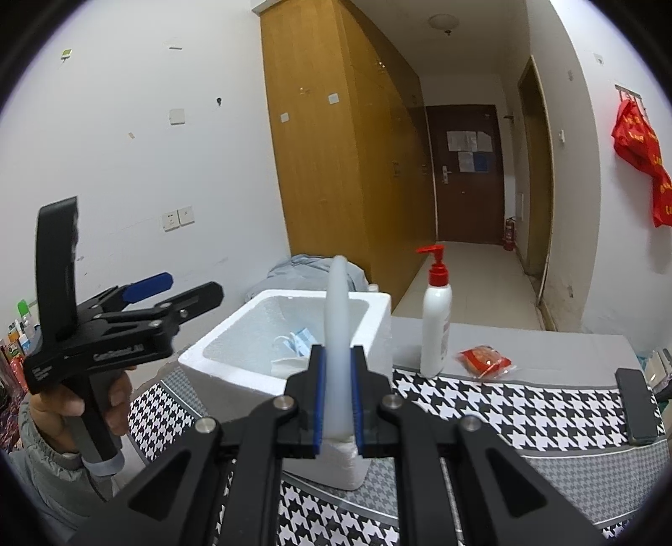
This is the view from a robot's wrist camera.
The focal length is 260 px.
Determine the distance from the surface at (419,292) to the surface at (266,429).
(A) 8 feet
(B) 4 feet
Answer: A
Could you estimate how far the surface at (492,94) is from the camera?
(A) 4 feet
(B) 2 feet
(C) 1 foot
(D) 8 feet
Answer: D
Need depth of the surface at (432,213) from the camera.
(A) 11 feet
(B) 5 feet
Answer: A
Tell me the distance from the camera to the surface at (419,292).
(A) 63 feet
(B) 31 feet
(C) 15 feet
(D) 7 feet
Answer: D
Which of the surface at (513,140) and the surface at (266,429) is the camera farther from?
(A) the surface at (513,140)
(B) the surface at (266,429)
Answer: A
